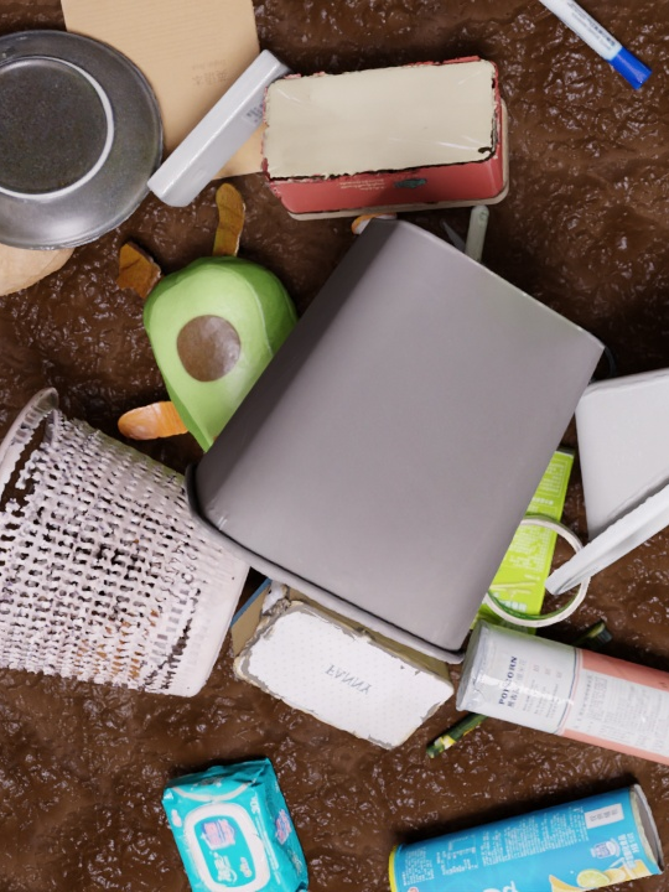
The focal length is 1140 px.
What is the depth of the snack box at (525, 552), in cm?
88.6
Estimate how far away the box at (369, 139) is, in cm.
80.3
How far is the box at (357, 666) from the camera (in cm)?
88.1
